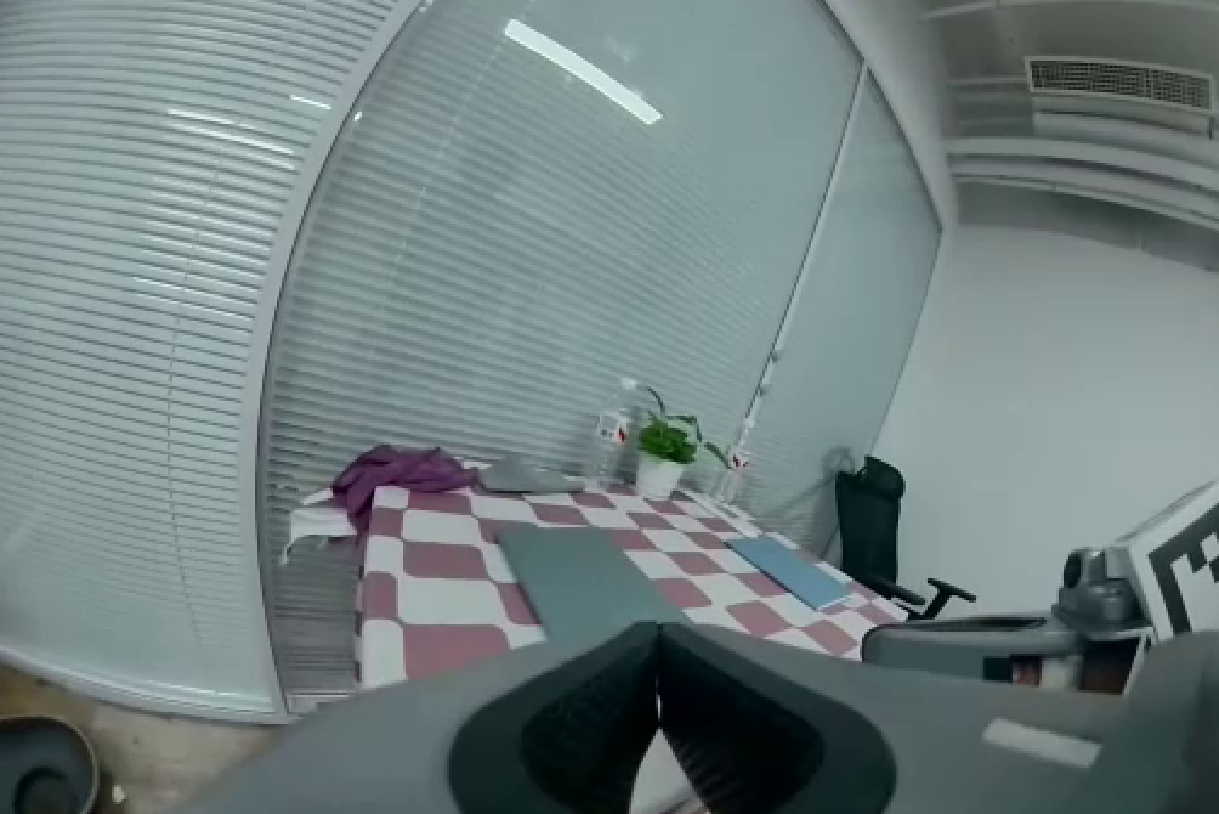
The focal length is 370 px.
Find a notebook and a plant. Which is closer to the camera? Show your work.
Notebook: at (780, 562), depth ~ 66.3 cm
Plant: at (671, 436), depth ~ 78.6 cm
Comparison: 66.3 < 78.6
Closer to the camera: notebook
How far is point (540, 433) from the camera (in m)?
0.734
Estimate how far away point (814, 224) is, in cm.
97.0
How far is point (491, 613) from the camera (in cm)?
30.3
